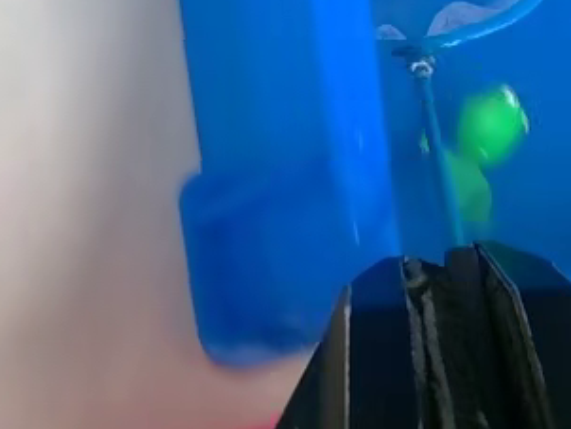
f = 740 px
Let me know how far beyond the spot at (x=450, y=256) the green fish near (x=490, y=121) sits along the viewing direction. Answer in meters.
0.105 meters.
Tell me by how much the spot at (x=176, y=290) is farther from the camera than the spot at (x=449, y=386). Answer in meters.
0.108 meters.
Has the spot at (x=207, y=203) got more than 0.4 meters of space between it and the camera?
No.
Can you tell how far the spot at (x=31, y=63) is from the camera? Answer in meters.
0.170 meters.
Would the spot at (x=108, y=418) be more than 0.4 meters from the camera in this shot?
No.
Q: distance between the spot at (x=108, y=418) and the green fish near (x=490, y=121)? Answer in meters.
0.116 meters.
Estimate depth: the spot at (x=29, y=0). Answer in meters.
0.172 meters.
